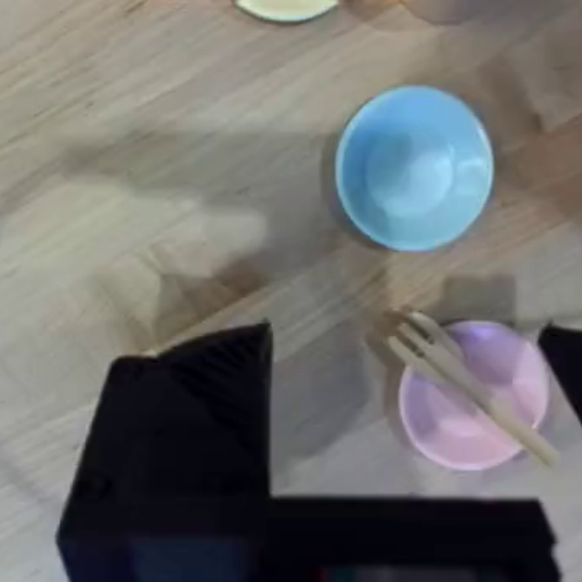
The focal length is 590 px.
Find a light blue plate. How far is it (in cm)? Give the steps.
Pixel: (413, 167)
Edges: (413, 86), (413, 251)
Size in the image = 251 - 86 = 165 px
Actual size: about 8.0 cm
Distance from the camera = focal length * actual size / size in the image = 590 * 8.0 / 165 = 28.6 cm
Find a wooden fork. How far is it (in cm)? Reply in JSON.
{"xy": [471, 388], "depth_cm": 30.3}
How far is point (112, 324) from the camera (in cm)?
29.7
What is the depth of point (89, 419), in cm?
30.1
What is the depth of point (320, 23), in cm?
29.0
